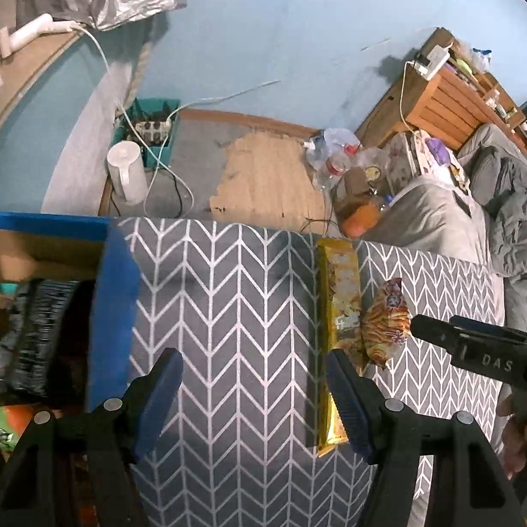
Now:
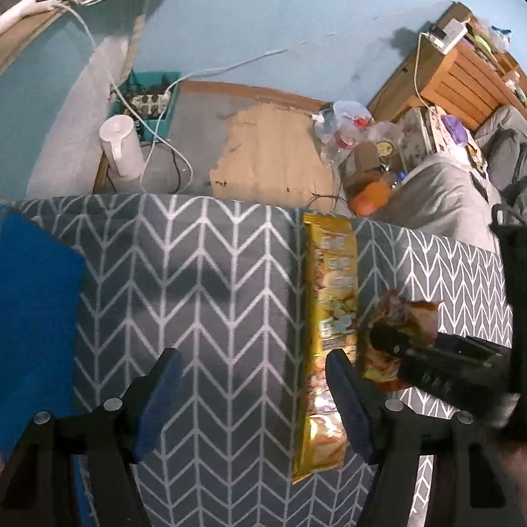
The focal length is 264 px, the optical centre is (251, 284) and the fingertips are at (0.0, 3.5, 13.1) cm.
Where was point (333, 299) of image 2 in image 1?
[343, 301]
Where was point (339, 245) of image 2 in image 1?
[345, 261]
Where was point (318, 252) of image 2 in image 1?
[331, 266]
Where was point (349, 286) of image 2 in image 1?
[354, 291]
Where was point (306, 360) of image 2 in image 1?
[324, 351]
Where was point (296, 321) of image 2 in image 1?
[315, 321]
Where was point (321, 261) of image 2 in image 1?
[333, 273]
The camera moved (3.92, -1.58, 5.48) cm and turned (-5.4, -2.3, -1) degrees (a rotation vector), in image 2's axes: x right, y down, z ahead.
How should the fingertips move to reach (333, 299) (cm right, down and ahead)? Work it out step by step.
Same point in image 1: (343, 301)
Lens distortion: too large to triangulate
Estimated depth ≈ 19.0 cm
Right of the camera ≈ 6.1 cm
Down from the camera ≈ 1.1 cm
From the fingertips = (right, down, depth) − fingertips = (6.1, 1.1, 19.0) − (0.0, 3.5, 13.1) = (6.1, -2.4, 5.9) cm
Would closing now pinch that exact spot? no
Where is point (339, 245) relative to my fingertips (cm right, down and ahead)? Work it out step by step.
Same point in image 1: (345, 261)
Lens distortion: too large to triangulate
Estimated depth ≈ 19.8 cm
Right of the camera ≈ 6.9 cm
Down from the camera ≈ -3.0 cm
From the fingertips = (right, down, depth) − fingertips = (6.9, -3.0, 19.8) − (0.0, 3.5, 13.1) = (6.9, -6.5, 6.7) cm
Would closing now pinch that exact spot? no
